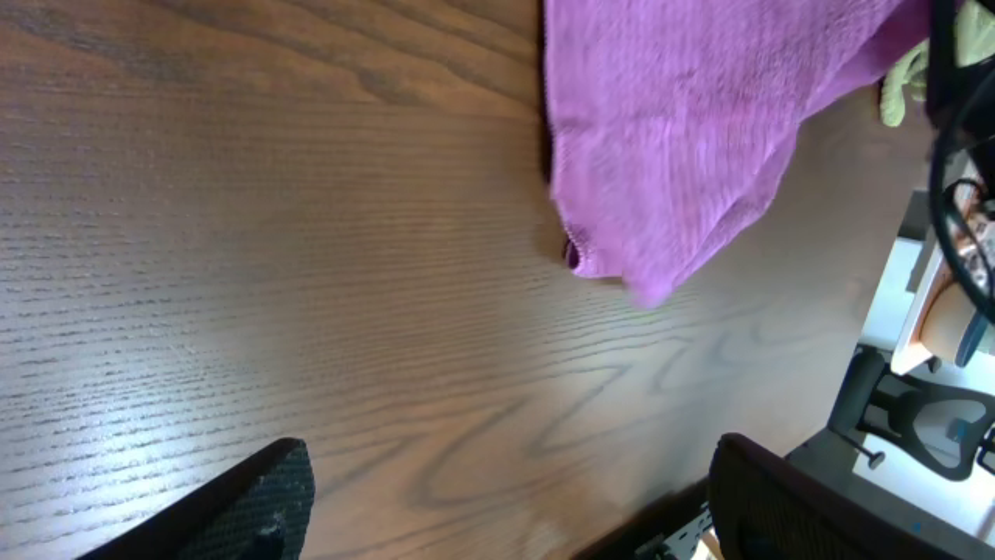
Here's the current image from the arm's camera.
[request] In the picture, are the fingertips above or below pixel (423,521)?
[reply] above
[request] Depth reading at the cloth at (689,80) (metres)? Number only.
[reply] 0.322
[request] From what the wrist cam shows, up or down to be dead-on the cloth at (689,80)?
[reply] up
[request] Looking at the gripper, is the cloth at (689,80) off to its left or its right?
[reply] right
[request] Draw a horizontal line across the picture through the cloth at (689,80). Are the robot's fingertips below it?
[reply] yes
